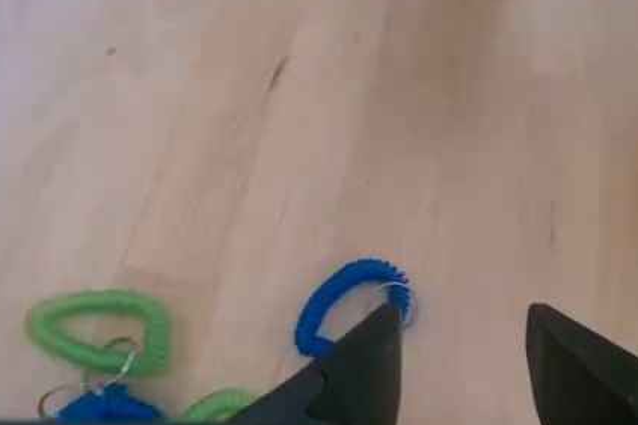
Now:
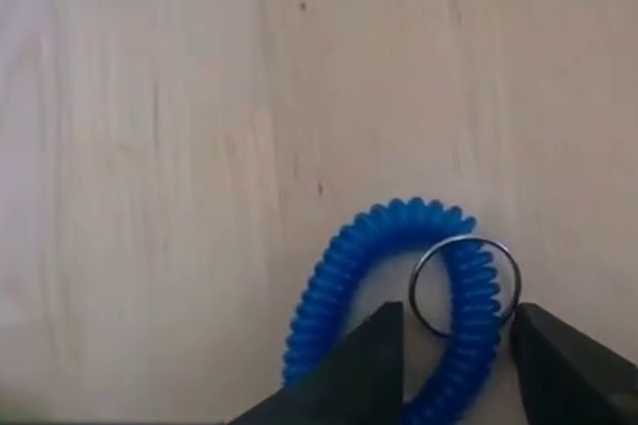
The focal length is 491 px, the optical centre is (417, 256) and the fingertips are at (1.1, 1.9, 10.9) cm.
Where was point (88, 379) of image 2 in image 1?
[212, 325]
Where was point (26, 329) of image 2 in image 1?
[196, 288]
